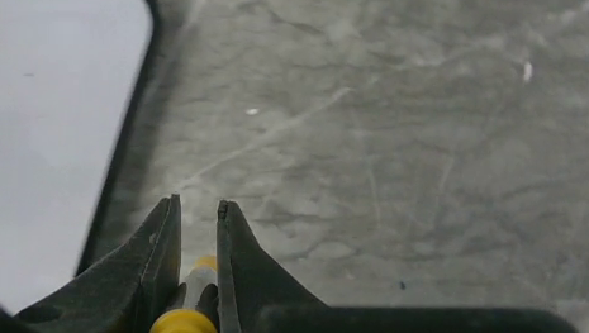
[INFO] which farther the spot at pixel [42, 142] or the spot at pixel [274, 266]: spot at pixel [42, 142]
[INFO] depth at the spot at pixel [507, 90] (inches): 11
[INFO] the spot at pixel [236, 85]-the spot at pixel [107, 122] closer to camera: spot at pixel [107, 122]
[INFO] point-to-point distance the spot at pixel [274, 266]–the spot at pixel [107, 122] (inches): 6
